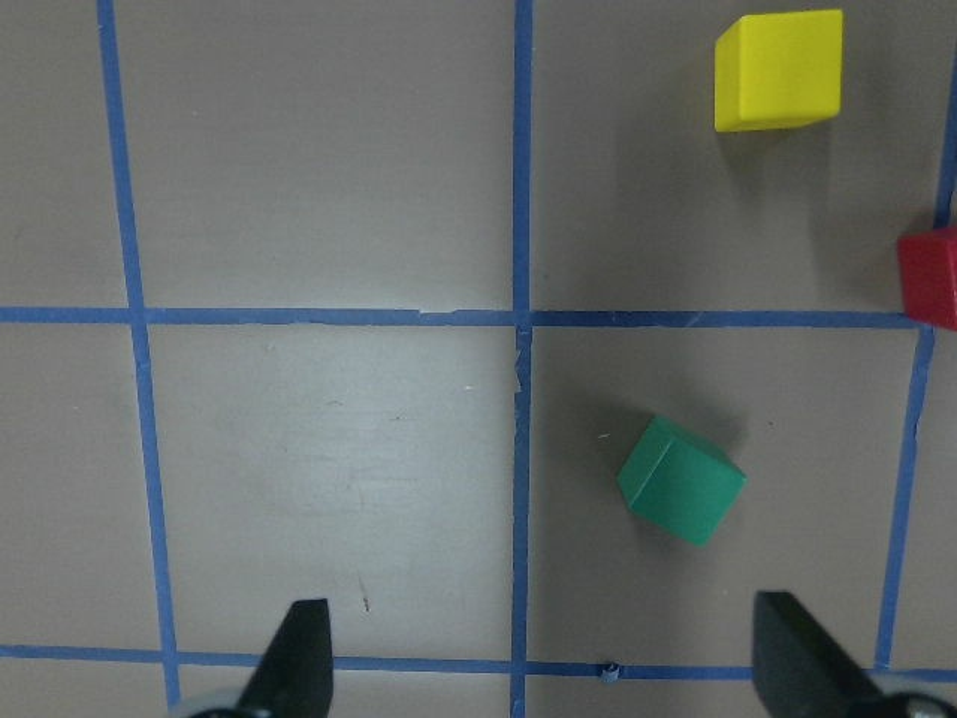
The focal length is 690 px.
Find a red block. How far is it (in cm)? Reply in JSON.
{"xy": [924, 255], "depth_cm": 37.9}
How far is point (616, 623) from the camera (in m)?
0.460
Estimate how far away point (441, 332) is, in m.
0.425
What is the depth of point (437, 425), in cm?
43.7
